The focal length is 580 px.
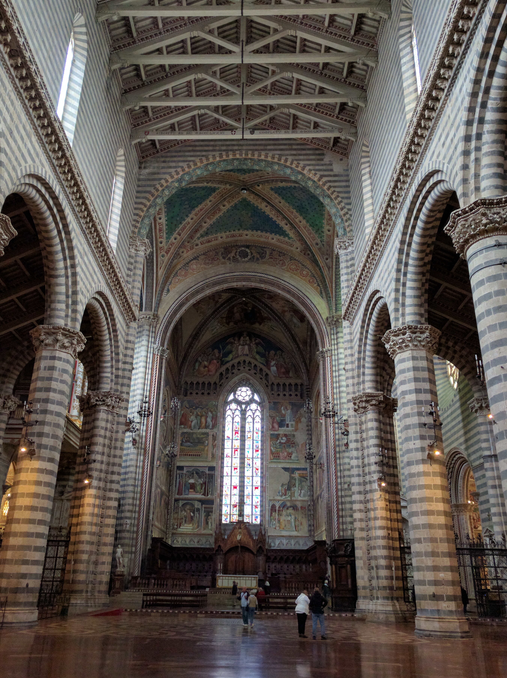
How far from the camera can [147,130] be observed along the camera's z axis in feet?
74.1

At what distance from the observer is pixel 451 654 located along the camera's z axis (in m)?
9.17

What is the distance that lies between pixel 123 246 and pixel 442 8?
42.8ft

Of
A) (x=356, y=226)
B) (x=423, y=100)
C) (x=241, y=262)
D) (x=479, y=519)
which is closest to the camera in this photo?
(x=423, y=100)

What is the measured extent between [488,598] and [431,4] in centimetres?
1712

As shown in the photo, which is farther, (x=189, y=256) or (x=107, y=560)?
(x=189, y=256)

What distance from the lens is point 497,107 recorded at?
1077 cm

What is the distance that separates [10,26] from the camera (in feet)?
36.0

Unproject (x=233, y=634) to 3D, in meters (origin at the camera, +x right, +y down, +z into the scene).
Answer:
(-0.45, 6.51, 12.63)

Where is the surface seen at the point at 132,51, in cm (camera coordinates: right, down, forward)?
(-402, -959, 1931)

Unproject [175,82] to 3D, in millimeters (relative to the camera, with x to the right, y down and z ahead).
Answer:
(-2778, -9088, 20588)

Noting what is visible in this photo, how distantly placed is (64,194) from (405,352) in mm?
9669

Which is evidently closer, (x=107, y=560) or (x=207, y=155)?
(x=107, y=560)

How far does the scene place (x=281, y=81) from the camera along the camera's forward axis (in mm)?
22645

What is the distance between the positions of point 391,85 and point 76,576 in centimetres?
1765

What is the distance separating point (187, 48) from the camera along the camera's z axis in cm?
2009

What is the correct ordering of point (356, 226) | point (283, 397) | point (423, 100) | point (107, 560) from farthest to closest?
point (283, 397), point (356, 226), point (107, 560), point (423, 100)

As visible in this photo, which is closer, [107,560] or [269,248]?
[107,560]

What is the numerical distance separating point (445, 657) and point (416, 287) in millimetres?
9037

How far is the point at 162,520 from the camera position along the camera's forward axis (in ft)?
112

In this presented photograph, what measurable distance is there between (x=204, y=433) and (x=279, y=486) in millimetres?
6132

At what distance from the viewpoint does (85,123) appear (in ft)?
55.6

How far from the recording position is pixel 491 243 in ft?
33.6
